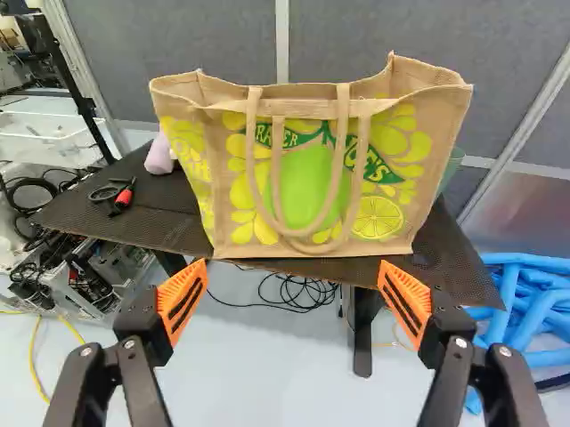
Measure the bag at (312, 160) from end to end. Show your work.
Actual size ≈ 47.4 cm
Edges: (186, 171), (452, 148)
Size in pixels = √((452 - 186)² + (171 - 148)²) = 267 px
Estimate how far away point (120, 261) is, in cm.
96.7
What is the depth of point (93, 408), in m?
0.088
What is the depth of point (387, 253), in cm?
47.8
